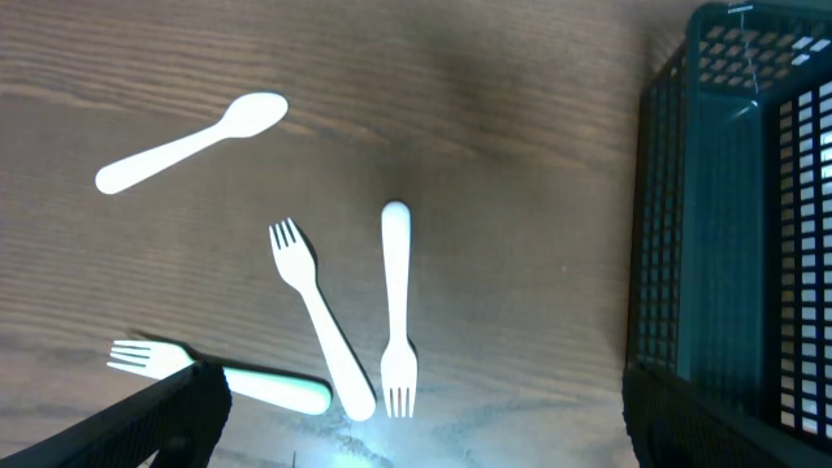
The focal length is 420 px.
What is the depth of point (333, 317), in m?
0.32
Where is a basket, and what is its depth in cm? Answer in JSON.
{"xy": [732, 261], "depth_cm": 32.8}
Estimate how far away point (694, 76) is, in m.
0.27
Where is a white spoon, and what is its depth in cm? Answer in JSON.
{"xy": [258, 109], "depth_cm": 34.1}
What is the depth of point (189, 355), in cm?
31.1
